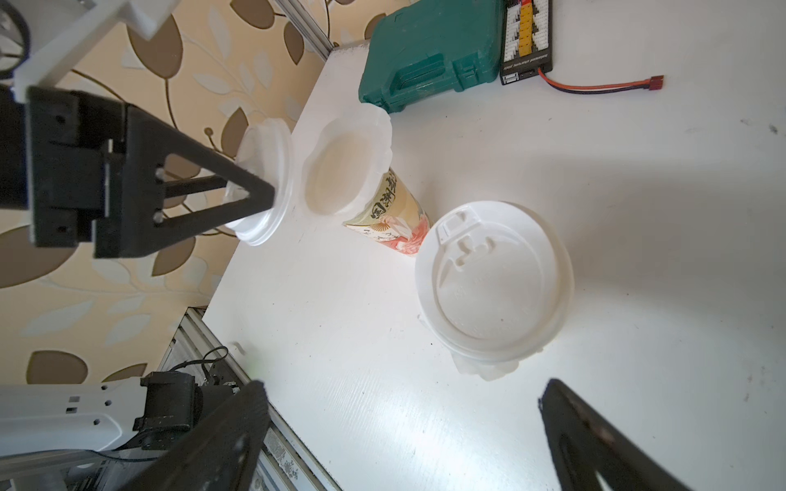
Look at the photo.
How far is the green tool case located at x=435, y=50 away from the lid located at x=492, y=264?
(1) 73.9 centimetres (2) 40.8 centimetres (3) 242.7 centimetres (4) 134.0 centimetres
2
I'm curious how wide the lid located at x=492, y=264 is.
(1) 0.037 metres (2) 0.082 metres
2
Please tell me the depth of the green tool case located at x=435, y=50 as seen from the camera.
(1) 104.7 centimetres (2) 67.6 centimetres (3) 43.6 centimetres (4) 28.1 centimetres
3
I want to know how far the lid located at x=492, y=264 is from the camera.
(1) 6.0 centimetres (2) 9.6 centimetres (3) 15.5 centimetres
3
